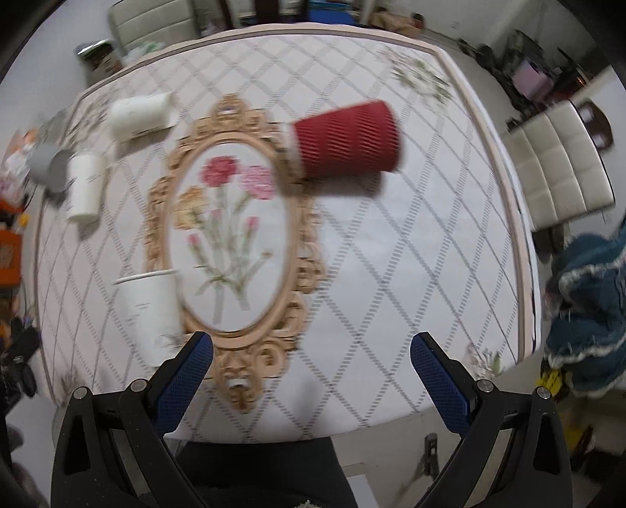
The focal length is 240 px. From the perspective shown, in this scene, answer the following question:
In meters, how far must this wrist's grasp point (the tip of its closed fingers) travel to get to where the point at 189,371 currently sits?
0.07

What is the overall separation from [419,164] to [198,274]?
308 mm

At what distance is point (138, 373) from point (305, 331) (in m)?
0.22

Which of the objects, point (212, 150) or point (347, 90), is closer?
point (212, 150)

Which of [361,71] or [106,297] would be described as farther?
[361,71]

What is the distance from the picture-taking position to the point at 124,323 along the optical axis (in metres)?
0.23

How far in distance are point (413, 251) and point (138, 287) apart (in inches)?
11.44

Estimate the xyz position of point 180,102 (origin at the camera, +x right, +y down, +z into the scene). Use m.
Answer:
(-0.201, -0.250, 0.268)

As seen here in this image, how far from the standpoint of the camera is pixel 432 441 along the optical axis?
2.962 ft

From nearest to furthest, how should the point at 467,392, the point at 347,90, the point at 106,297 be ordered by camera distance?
the point at 467,392 → the point at 106,297 → the point at 347,90

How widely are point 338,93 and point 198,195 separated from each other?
9.60 inches

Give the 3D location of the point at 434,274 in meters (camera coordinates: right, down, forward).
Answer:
(0.148, 0.012, 0.266)

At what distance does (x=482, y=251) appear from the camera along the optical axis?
0.28 m

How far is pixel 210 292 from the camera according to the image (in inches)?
9.55

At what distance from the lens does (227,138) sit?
10.47 inches

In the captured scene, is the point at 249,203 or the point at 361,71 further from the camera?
the point at 361,71

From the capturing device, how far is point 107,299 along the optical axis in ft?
0.75

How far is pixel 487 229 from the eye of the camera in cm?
28.2

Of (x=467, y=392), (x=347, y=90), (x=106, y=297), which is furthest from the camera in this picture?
(x=347, y=90)

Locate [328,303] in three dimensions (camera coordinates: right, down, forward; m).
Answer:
(0.017, 0.040, 0.252)

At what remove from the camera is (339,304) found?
0.25 metres

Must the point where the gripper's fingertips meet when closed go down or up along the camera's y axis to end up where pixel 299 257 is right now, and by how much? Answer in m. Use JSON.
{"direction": "up", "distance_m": 0.044}

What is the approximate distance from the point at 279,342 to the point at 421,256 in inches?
7.44

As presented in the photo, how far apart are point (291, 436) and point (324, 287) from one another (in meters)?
0.18

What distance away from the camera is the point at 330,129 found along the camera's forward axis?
201 mm

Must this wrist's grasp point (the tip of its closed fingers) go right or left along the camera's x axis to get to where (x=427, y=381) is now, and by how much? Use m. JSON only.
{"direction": "right", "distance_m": 0.050}

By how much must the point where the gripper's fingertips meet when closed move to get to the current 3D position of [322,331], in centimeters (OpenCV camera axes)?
(1.0, 3.4, 11.8)
